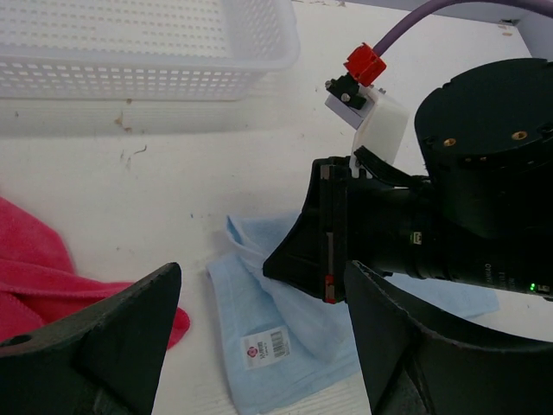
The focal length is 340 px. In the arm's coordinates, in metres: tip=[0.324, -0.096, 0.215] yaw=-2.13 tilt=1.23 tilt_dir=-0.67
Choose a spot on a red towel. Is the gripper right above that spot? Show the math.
Red towel: pixel (43, 291)
Spot straight below the gripper: (210, 308)
Gap right in the picture: about -0.133 m
Gap up in the picture: about 0.005 m
Picture right, in the arm's axes = (cos(yaw), sin(yaw)) = (cos(-2.13), sin(-2.13)) = (-0.531, -0.848)
Picture up, in the arm's axes = (-sin(yaw), cos(yaw)) = (0.848, -0.531)
Move = gap right * picture right + gap up * picture up = -0.133 * (-0.531, -0.848) + 0.005 * (0.848, -0.531) = (0.075, 0.110) m
New position = tip + move = (0.324, -0.096) + (0.075, 0.110) = (0.399, 0.014) m
Distance to move = sqrt(0.075^2 + 0.110^2) = 0.133 m
Lined up (within 0.02 m)? 0.133 >= 0.02, so no
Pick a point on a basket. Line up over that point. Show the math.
Basket: pixel (81, 32)
Spot straight below the gripper: (210, 308)
Gap right in the picture: about -0.170 m
Gap up in the picture: about 0.302 m
Picture right, in the arm's axes = (cos(yaw), sin(yaw)) = (cos(-2.13), sin(-2.13)) = (-0.531, -0.848)
Picture up, in the arm's axes = (-sin(yaw), cos(yaw)) = (0.848, -0.531)
Move = gap right * picture right + gap up * picture up = -0.170 * (-0.531, -0.848) + 0.302 * (0.848, -0.531) = (0.346, -0.016) m
New position = tip + move = (0.324, -0.096) + (0.346, -0.016) = (0.670, -0.112) m
Distance to move = sqrt(0.346^2 + (-0.016)^2) = 0.346 m
Lined up before moving (within 0.02 m)? 0.346 >= 0.02, so no
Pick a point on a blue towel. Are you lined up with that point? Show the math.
Blue towel: pixel (304, 352)
Spot straight below the gripper: (210, 308)
Gap right in the picture: about 0.097 m
Gap up in the picture: about -0.041 m
Picture right, in the arm's axes = (cos(yaw), sin(yaw)) = (cos(-2.13), sin(-2.13)) = (-0.531, -0.848)
Picture up, in the arm's axes = (-sin(yaw), cos(yaw)) = (0.848, -0.531)
Move = gap right * picture right + gap up * picture up = 0.097 * (-0.531, -0.848) + (-0.041) * (0.848, -0.531) = (-0.086, -0.060) m
New position = tip + move = (0.324, -0.096) + (-0.086, -0.060) = (0.238, -0.156) m
Distance to move = sqrt((-0.086)^2 + (-0.060)^2) = 0.105 m
Lined up (within 0.02 m)? 0.105 >= 0.02, so no
